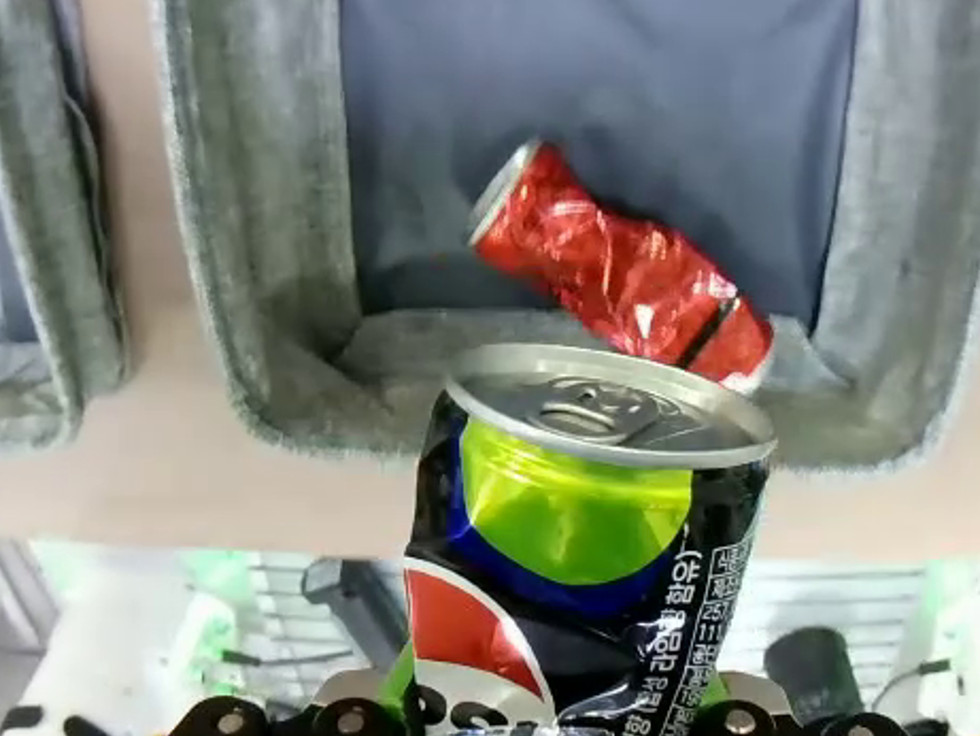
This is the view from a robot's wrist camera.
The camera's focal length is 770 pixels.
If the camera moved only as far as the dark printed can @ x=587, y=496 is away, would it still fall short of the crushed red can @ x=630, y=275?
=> Yes
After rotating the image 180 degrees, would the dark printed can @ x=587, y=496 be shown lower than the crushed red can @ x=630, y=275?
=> No
